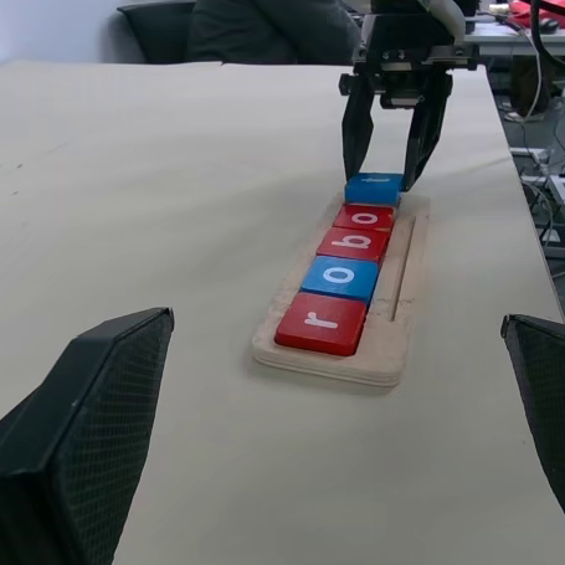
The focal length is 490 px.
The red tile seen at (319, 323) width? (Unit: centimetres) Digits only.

3.0

